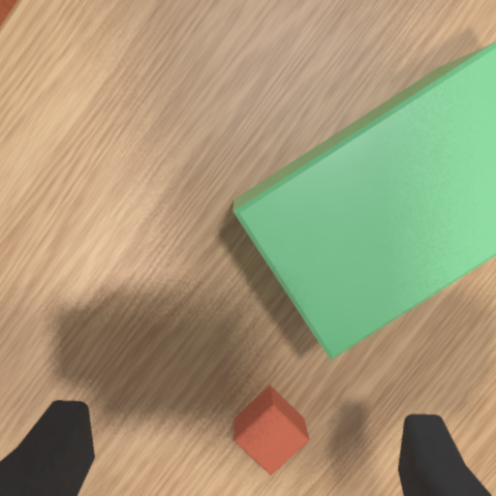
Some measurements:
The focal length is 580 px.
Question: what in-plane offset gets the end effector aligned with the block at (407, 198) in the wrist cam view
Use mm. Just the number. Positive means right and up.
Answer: (+43, +55)

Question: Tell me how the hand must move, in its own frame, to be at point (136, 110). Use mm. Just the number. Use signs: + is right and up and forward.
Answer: (-43, +71, +81)

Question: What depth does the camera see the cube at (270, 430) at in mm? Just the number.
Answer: 202

